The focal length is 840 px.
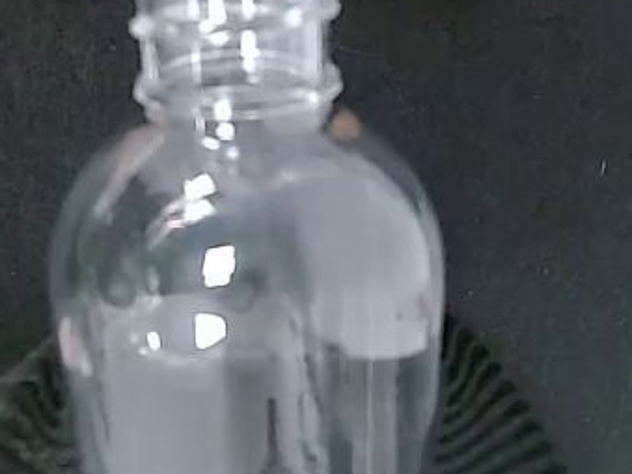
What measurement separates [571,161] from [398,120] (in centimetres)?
5.4

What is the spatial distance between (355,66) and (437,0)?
0.027m

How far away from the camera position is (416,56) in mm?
215

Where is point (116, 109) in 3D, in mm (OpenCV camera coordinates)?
(-47, -30, 197)

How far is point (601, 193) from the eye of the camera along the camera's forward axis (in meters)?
0.242

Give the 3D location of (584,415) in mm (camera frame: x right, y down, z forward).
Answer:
(82, 54, 261)

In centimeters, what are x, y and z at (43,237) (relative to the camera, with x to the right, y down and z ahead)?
(-6.4, 0.0, 20.1)

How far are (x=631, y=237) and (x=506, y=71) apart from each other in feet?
0.216

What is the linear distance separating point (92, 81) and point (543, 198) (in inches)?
4.94

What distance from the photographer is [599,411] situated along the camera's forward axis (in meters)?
0.262

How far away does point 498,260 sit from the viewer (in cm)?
23.8

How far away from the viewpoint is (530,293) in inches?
9.60

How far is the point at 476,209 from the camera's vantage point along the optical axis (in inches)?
9.14

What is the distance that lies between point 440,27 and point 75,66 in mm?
91

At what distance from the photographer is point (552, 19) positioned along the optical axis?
0.224 meters

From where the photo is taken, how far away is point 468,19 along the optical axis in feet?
0.712

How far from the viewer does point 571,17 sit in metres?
0.225
